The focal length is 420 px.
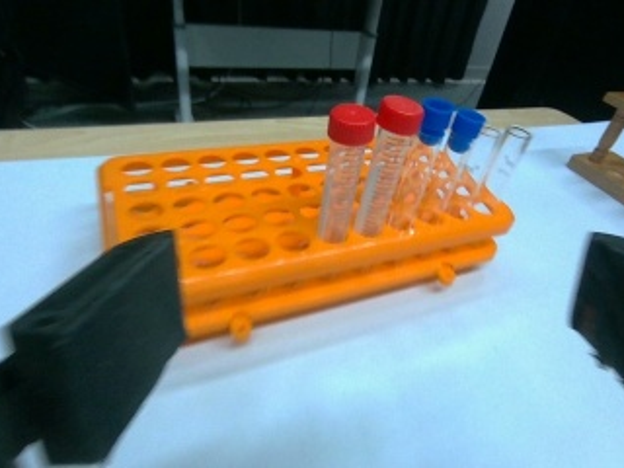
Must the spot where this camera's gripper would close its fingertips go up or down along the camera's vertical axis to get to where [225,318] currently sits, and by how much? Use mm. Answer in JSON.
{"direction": "down", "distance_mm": 36}

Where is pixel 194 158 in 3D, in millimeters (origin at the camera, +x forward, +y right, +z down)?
(281, -76, -49)

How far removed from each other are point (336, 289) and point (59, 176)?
0.774 feet

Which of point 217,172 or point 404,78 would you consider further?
point 404,78

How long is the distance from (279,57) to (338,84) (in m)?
0.664

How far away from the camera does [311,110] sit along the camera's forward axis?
2027mm

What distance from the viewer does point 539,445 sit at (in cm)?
20.1

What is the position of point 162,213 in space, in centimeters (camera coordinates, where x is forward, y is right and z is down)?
(23.7, -8.1, -1.1)

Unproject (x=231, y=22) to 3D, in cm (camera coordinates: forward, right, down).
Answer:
(181.7, -34.1, -89.9)

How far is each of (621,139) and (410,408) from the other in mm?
540

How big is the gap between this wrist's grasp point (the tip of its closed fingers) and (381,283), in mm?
145

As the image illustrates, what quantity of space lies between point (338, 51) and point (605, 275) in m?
1.877

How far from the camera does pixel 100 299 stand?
6.5cm

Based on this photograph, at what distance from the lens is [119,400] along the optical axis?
69mm

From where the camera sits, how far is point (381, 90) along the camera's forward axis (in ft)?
7.696

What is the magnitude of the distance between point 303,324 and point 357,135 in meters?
0.113

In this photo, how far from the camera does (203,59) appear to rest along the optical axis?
5.339 ft

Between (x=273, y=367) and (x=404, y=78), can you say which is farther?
(x=404, y=78)

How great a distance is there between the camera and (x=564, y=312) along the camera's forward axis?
0.275 metres

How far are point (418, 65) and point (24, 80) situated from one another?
1.921 metres

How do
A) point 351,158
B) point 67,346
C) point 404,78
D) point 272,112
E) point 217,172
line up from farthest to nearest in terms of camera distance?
point 404,78
point 272,112
point 217,172
point 351,158
point 67,346

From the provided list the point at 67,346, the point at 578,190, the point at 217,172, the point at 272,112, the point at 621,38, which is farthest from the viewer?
the point at 272,112

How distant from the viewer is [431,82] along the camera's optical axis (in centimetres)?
253.3

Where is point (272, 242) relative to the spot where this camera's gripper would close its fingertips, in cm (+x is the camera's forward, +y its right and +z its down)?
(11.2, -3.7, -0.3)

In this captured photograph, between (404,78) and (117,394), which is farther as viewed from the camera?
(404,78)

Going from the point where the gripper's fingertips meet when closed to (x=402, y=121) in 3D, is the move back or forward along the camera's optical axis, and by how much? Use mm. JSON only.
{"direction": "forward", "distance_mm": 79}

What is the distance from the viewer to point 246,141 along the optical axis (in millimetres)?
451
